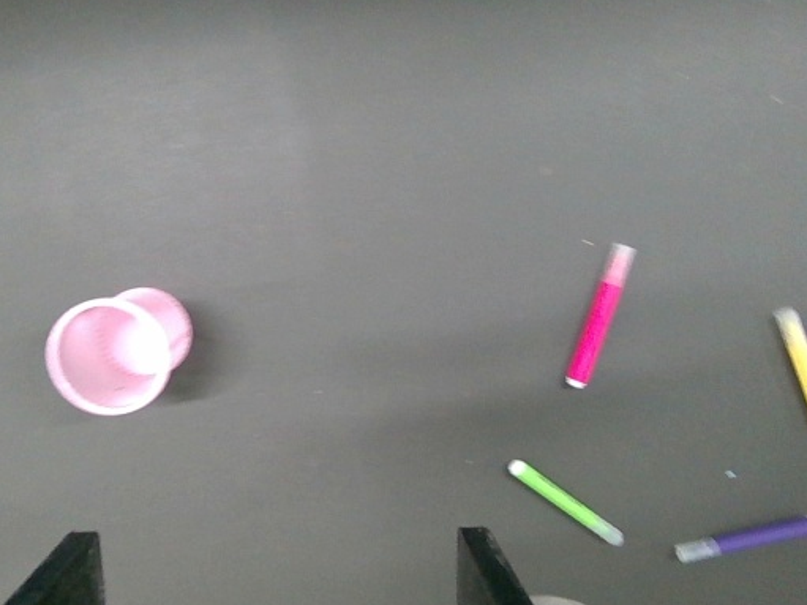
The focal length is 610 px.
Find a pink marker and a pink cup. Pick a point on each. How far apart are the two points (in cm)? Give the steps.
Pink marker: pixel (619, 261), depth ≈ 53.9 cm
Pink cup: pixel (114, 348), depth ≈ 55.3 cm
Gap across the image ≈ 45.8 cm
Depth gap = 55.3 − 53.9 = 1.4 cm
Total distance = √(gap across the image² + depth gap²) = √(45.8² + 1.4²) = 45.8 cm
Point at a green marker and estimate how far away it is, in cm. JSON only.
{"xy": [525, 473], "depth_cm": 57.1}
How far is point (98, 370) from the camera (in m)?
0.524
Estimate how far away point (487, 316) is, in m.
0.553
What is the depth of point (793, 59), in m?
0.510
